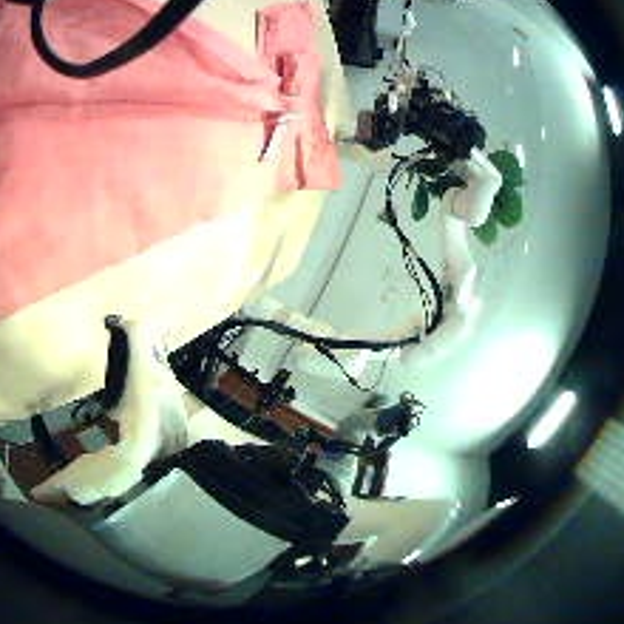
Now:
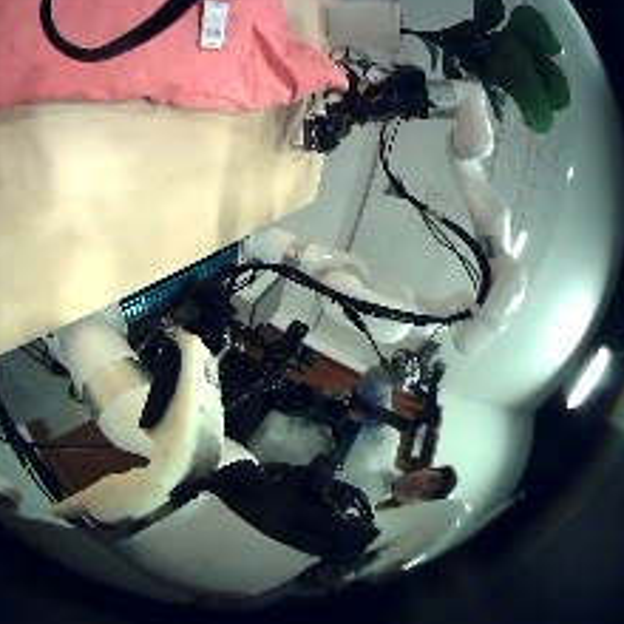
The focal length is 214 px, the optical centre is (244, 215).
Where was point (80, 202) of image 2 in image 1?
[180, 294]
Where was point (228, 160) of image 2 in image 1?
[255, 256]
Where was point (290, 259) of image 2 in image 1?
[278, 319]
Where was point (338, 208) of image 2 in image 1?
[310, 273]
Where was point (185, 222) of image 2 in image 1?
[223, 299]
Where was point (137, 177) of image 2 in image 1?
[211, 275]
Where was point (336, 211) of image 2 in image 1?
[307, 275]
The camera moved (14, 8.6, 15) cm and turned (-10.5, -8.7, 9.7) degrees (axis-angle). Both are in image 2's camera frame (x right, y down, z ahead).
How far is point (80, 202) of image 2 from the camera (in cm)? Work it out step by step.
In image 1: (180, 294)
Lens distortion: too large to triangulate
Depth ≈ 19.1 cm
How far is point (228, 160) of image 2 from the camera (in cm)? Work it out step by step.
In image 1: (255, 256)
Lens distortion: small
Corrected for the turn = (255, 256) rotated by (10.5, 8.7, -9.7) degrees = (291, 212)
Shift in x = 291 − 228 = 63 px
Pixels from centre = 291 − 244 = 47 px
Depth = (focal length × move right − pixels from centre × move ahead) ÷ shift = (214 × 14 − 47 × 15) ÷ 63 = (2996 − 705) ÷ 63 = 2291 ÷ 63 = 36.4 cm
